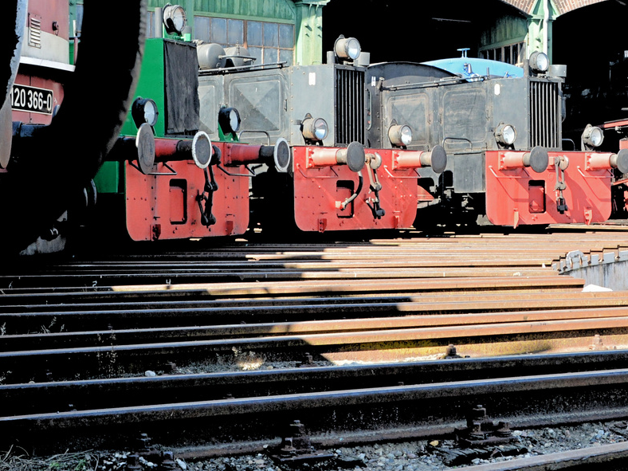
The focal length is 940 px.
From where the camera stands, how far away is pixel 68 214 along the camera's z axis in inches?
279

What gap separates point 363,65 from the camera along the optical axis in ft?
39.8

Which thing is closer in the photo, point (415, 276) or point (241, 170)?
point (415, 276)

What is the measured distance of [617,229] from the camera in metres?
12.2

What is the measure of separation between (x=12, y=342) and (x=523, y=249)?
17.9ft

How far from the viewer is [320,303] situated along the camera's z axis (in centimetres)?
528

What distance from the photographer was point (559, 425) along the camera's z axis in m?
3.25

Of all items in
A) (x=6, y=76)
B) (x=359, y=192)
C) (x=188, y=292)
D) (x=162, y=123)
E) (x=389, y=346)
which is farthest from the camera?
(x=359, y=192)

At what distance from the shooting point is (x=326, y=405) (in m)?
3.09

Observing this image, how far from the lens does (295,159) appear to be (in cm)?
1049

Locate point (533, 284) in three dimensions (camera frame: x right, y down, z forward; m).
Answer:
(1.44, 0.33, 6.11)

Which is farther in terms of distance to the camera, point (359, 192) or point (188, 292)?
point (359, 192)

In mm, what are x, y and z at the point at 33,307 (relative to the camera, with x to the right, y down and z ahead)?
(-1430, 361, 5109)

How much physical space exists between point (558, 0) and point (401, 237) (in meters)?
10.0

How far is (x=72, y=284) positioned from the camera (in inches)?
239

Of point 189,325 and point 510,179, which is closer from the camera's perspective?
point 189,325

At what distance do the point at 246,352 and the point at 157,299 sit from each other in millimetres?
1564

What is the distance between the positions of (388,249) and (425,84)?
5016 millimetres

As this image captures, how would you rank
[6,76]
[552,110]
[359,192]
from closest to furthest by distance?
[6,76]
[359,192]
[552,110]

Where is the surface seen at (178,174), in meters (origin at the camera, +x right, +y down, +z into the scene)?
(-1.17, -0.54, 8.41)

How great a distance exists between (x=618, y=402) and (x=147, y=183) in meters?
5.42

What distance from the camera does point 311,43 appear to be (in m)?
18.2

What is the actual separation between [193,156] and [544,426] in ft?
18.0
